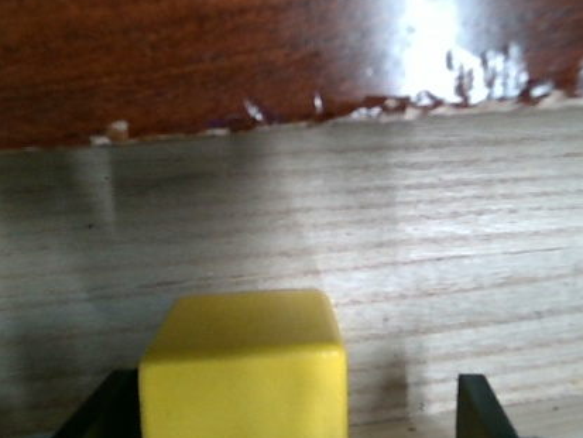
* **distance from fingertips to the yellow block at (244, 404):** 3.7 cm.
